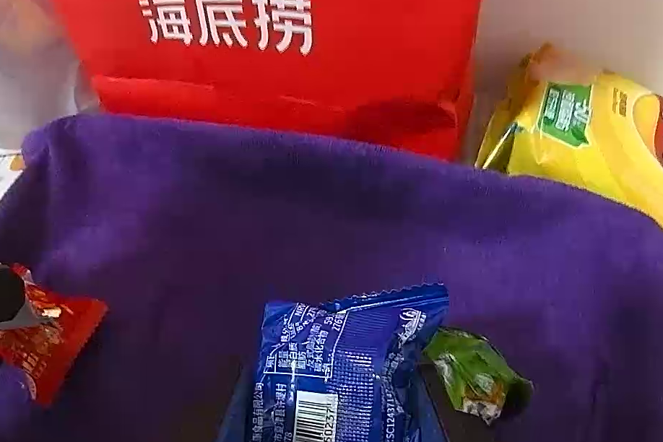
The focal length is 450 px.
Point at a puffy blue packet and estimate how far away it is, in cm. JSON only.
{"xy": [331, 431], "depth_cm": 10.1}
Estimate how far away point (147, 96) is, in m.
0.232
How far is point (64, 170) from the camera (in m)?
0.225
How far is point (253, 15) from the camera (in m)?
0.170
